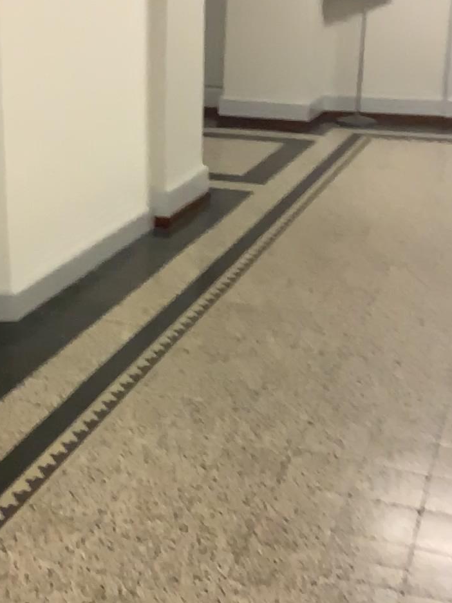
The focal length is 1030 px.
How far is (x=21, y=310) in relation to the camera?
4.27m

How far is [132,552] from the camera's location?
2.66 metres

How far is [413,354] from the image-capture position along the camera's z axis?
3.94 metres

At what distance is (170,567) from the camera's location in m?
2.61

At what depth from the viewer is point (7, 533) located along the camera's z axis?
8.89 ft

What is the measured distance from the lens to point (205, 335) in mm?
4051

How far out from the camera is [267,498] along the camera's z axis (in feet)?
9.62

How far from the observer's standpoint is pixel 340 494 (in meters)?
2.97

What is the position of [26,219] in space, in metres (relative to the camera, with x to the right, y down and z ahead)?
(-0.84, -0.34, 4.26)

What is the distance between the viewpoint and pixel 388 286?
4.66 metres
